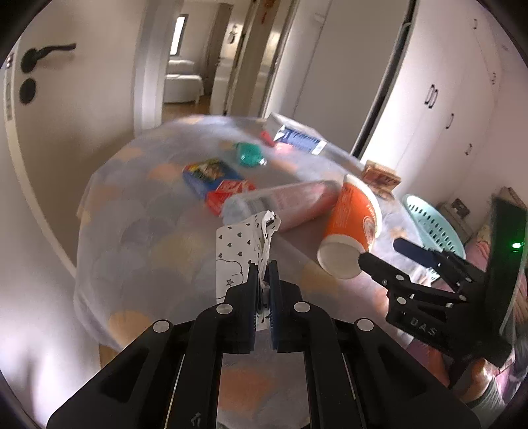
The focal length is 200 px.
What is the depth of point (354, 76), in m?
0.652
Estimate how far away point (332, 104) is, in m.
0.824
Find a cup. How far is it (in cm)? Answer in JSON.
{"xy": [352, 224], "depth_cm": 19.0}
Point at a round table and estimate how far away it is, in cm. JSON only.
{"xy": [138, 237], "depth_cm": 17.3}
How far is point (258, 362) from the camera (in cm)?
12.8
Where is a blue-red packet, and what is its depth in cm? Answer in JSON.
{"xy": [214, 181], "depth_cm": 23.6}
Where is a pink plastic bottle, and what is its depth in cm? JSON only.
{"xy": [287, 204], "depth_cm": 20.0}
